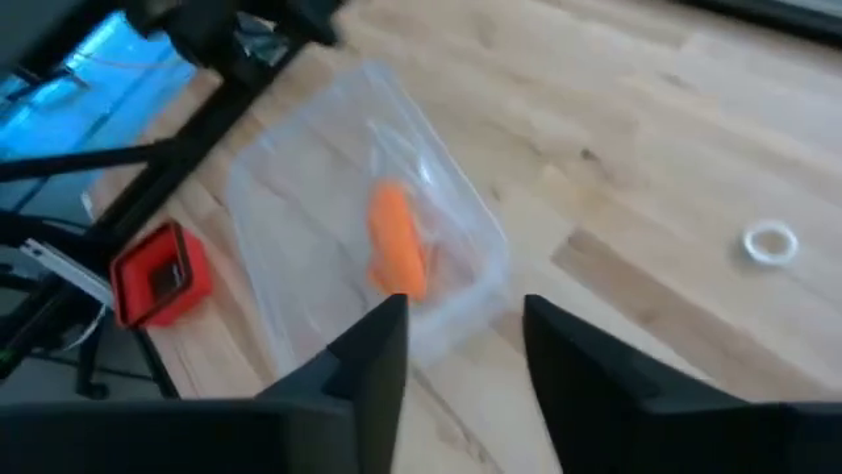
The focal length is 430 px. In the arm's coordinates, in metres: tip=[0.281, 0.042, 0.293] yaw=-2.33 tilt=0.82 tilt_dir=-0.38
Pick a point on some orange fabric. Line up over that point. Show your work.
Orange fabric: pixel (396, 265)
Spot straight below the gripper: (570, 384)
Offset right in the picture: about -0.146 m
Offset up in the picture: about 0.111 m
Picture right, in the arm's axes = (cos(yaw), sin(yaw)) = (cos(-2.33), sin(-2.33)) = (-0.688, -0.725)
Picture up, in the arm's axes = (-sin(yaw), cos(yaw)) = (0.725, -0.688)
Move = offset right * picture right + offset up * picture up = -0.146 * (-0.688, -0.725) + 0.111 * (0.725, -0.688) = (0.181, 0.029) m
New position = tip + move = (0.281, 0.042) + (0.181, 0.029) = (0.462, 0.071) m
Length of the move = sqrt(0.181^2 + 0.029^2) = 0.183 m
Already lined up (within 0.02 m)? 0.183 >= 0.02, so no
